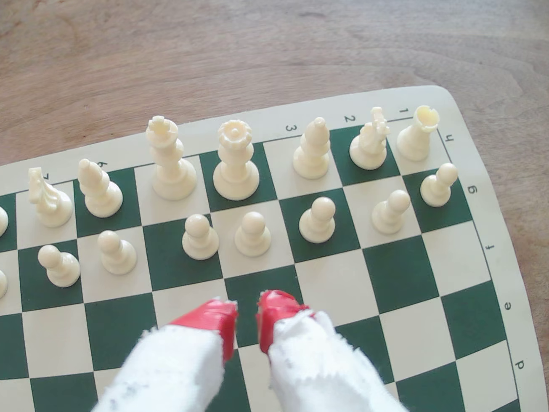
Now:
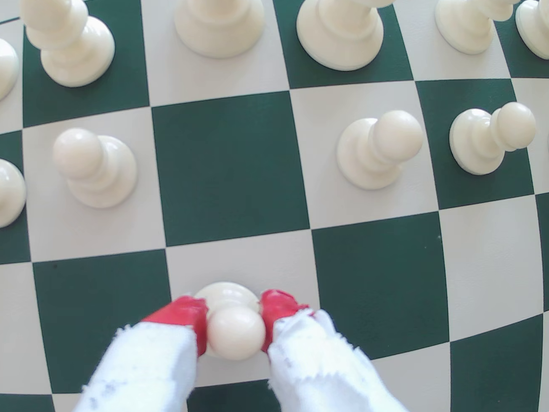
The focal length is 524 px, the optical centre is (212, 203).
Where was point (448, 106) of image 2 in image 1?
[299, 209]
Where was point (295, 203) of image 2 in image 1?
[215, 266]
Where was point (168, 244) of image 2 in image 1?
[153, 290]
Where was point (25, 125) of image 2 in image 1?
[78, 236]
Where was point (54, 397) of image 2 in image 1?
[95, 373]
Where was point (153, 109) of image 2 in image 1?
[143, 227]
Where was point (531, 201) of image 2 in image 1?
[358, 253]
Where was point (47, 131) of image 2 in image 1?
[90, 239]
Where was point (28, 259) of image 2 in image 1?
[82, 301]
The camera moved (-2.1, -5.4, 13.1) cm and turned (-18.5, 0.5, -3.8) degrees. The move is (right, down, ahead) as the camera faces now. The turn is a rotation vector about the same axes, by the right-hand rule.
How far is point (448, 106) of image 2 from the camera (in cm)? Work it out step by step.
Match in image 1: (299, 209)
Lens distortion: too large to triangulate
Depth by eye ≈ 13.3 cm
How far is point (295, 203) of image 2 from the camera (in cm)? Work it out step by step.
Match in image 1: (215, 266)
Lens distortion: small
Corrected for the turn = (215, 266) rotated by (18.5, -0.5, 3.8) degrees = (212, 95)
Disparity in y = 95 − 203 = -108 px
Pixels from centre = 95 − 203 = -108 px
Depth = (focal length × move down − pixels from centre × move ahead) ÷ disparity = (524 × (-5.4) − (-108) × 13.1) ÷ (-108) = (-2829.6 − (-1414.8)) ÷ (-108) = -1414.8 ÷ (-108) = 13.1 cm
